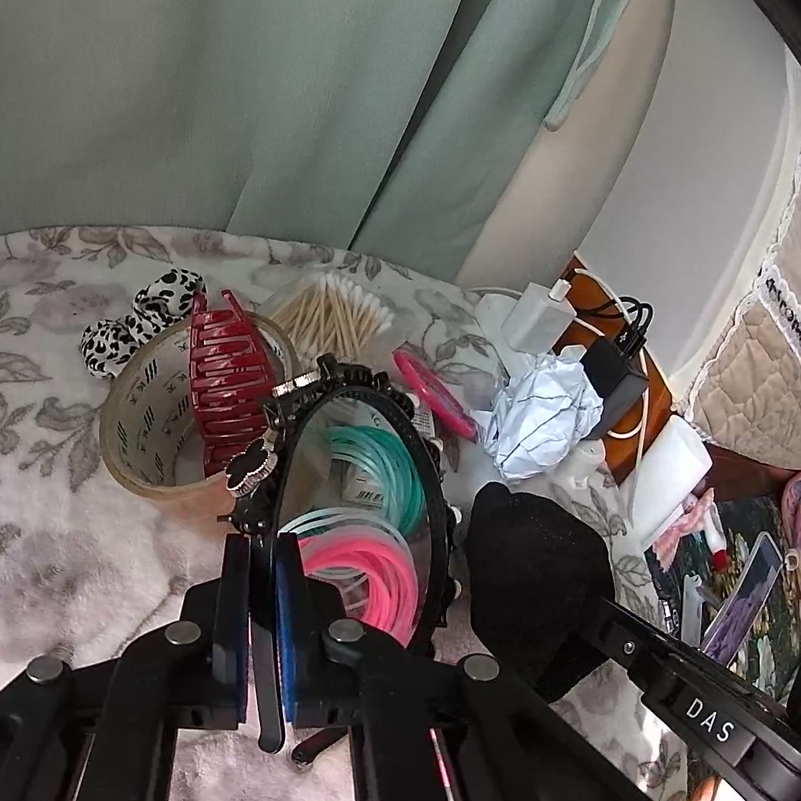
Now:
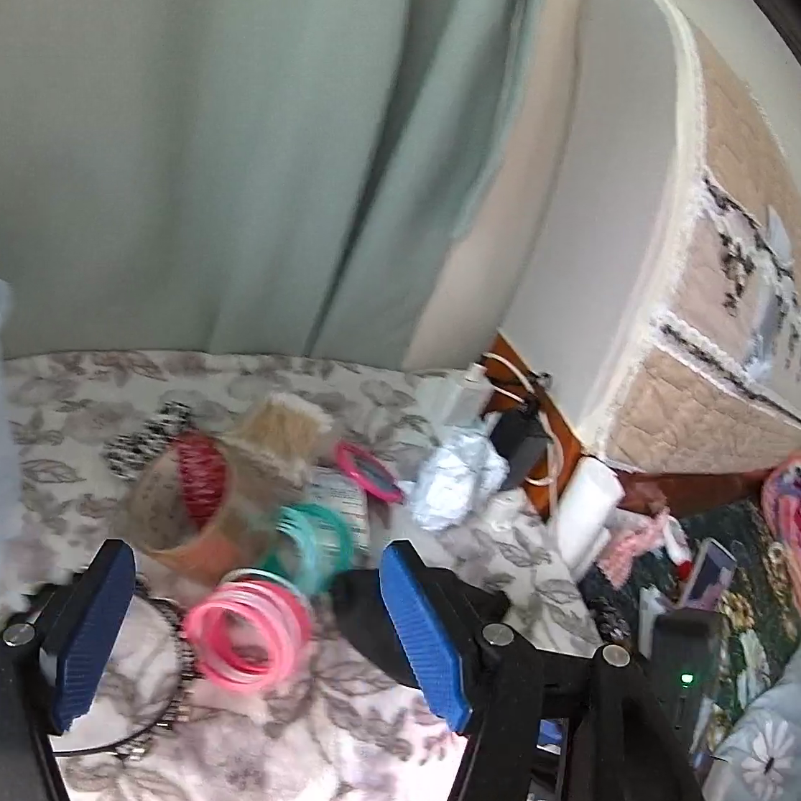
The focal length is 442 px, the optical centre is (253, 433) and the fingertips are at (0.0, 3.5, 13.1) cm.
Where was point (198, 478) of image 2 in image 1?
[217, 372]
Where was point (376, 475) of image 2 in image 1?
[444, 399]
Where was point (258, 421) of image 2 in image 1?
[294, 309]
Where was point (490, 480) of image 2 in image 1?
[584, 422]
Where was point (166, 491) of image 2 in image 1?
[164, 394]
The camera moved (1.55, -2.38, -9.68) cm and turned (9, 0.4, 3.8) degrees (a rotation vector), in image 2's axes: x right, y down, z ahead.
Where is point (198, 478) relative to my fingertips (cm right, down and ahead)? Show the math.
Match in image 1: (217, 372)
Lens distortion: small
Corrected for the turn = (217, 372) rotated by (-9, -0.4, -3.8) degrees = (213, 444)
Parallax in y = 444 - 478 = -34 px
Pixels from centre = 444 - 433 = 11 px
Depth = (focal length × move down - pixels from centre × move ahead) / parallax = (442 × (-2.38) - 11 × (-9.68)) / (-34) = (-1051.96 - (-106.48)) / (-34) = -945.48 / (-34) = 27.8 cm
Right of the camera = (x - centre x) × depth / focal length = (198 - 253) × 27.8 / 442 = -3.5 cm
Down from the camera = (y - centre y) × depth / focal length = (478 - 433) × 27.8 / 442 = 2.8 cm
From the fingertips = (right, down, depth) - fingertips = (-3.5, 2.8, 27.8) - (0.0, 3.5, 13.1) = (-3.5, -0.7, 14.7) cm
Between the fingers? no
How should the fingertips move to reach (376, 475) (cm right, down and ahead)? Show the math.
Match in image 1: (444, 399)
Lens distortion: too large to triangulate
Depth by eye ≈ 35.0 cm
Right of the camera ≈ 10.1 cm
Down from the camera ≈ 3.5 cm
From the fingertips = (right, down, depth) - fingertips = (10.1, 3.5, 35.0) - (0.0, 3.5, 13.1) = (10.1, 0.0, 21.9) cm
Between the fingers? no
